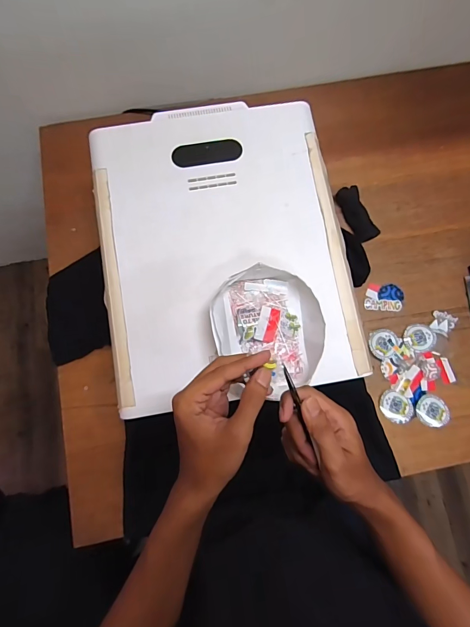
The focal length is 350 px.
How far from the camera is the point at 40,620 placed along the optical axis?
86.4cm

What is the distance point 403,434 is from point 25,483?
1432mm

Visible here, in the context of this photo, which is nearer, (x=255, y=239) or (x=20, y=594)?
(x=255, y=239)

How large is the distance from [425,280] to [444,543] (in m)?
1.24

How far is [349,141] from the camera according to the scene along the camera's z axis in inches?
32.41

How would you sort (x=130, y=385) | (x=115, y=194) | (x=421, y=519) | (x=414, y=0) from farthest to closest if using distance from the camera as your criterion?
(x=421, y=519) → (x=414, y=0) → (x=115, y=194) → (x=130, y=385)

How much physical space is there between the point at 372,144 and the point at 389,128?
65mm

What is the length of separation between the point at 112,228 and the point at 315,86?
0.71 m

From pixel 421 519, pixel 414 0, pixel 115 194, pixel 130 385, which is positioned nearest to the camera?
pixel 130 385

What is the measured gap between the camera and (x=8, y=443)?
143.1 centimetres

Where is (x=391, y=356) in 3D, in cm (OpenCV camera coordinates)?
(32.1, 8.8, 72.2)

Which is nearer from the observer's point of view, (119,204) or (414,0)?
(119,204)

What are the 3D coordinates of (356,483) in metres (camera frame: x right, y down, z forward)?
(0.117, 0.164, 0.339)

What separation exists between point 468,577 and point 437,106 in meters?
1.66

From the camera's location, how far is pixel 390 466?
68.6 cm

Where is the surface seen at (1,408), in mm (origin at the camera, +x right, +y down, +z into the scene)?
(-971, 395, 1462)

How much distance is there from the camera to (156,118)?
2.077ft

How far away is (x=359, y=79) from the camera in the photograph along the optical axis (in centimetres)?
93.4

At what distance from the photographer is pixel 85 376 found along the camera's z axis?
2.283ft

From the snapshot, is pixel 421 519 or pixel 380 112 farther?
pixel 421 519

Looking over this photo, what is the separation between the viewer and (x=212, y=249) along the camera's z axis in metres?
0.59

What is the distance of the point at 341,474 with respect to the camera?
13.09 inches

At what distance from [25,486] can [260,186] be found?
1.49 metres
